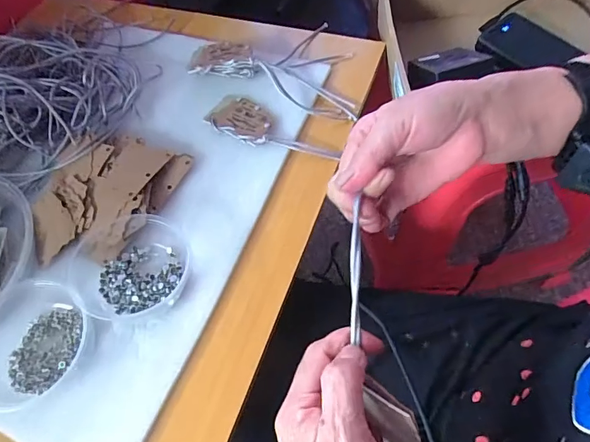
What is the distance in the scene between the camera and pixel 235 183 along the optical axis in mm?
473

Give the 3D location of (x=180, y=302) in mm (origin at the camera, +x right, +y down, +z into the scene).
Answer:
(-113, 81, 410)

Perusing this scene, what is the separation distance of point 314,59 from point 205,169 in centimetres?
21.9

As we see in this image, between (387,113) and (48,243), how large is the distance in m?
0.375

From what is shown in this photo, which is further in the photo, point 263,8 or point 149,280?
point 263,8

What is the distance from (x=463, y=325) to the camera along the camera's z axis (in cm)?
42.9

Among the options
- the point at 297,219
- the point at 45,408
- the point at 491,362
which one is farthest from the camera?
the point at 297,219

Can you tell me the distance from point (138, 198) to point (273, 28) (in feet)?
1.105

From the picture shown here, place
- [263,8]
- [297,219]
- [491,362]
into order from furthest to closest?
[263,8] > [297,219] > [491,362]

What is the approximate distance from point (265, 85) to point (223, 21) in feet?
0.508

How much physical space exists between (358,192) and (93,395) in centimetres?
29.9

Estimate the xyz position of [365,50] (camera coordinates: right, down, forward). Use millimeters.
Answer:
(95, -231, 566)

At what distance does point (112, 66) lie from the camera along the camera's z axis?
549 millimetres

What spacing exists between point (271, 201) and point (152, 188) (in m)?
0.132

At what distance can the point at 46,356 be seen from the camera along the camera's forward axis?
38.6cm

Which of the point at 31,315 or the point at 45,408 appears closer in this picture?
the point at 45,408

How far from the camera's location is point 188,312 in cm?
40.6

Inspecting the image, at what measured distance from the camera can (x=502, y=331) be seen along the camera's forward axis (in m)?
0.411

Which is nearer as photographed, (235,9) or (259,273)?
(259,273)

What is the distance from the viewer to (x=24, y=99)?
1.663 feet

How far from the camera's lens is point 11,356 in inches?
15.17

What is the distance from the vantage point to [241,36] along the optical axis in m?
0.617

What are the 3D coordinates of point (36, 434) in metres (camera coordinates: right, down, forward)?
(-0.220, 0.182, 0.349)
